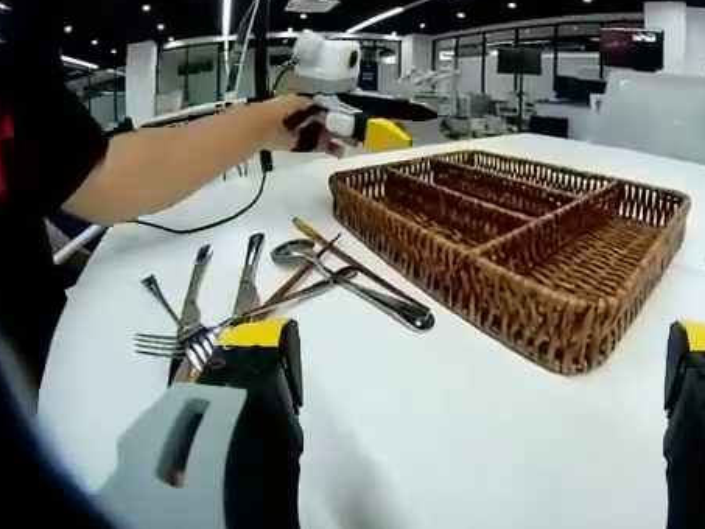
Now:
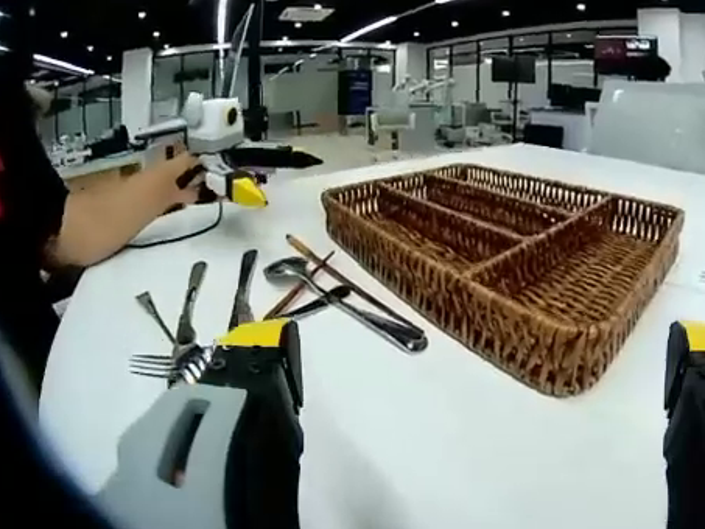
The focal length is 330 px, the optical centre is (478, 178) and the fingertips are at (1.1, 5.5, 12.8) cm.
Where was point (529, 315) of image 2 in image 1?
[538, 289]
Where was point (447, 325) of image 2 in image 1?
[455, 304]
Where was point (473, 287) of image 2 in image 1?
[481, 262]
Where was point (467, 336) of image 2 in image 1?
[475, 314]
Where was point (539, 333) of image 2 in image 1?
[547, 310]
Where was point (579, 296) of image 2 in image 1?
[587, 277]
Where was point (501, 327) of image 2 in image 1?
[509, 304]
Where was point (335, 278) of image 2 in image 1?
[342, 259]
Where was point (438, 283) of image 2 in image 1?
[446, 262]
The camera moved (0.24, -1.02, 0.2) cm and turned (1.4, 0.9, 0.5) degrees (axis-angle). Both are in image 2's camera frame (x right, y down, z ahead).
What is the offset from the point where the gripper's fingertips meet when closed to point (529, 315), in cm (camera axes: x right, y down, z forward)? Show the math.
Same point in image 1: (538, 289)
Lens distortion: too large to triangulate
Depth ~ 16.1 cm
Right of the camera ~ 2.7 cm
Down from the camera ~ 7.2 cm
Offset = (right, down, depth) - fingertips = (2.7, 7.2, 16.1) - (1.1, 5.5, 12.8) = (1.6, 1.7, 3.3) cm
Would closing now pinch that exact spot? no
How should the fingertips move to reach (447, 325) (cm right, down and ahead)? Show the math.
Same point in image 1: (455, 304)
Lens distortion: too large to triangulate
Depth ~ 21.4 cm
Right of the camera ~ -2.2 cm
Down from the camera ~ 10.4 cm
Offset = (right, down, depth) - fingertips = (-2.2, 10.4, 21.4) - (1.1, 5.5, 12.8) = (-3.3, 4.9, 8.6) cm
Would closing now pinch that exact spot? no
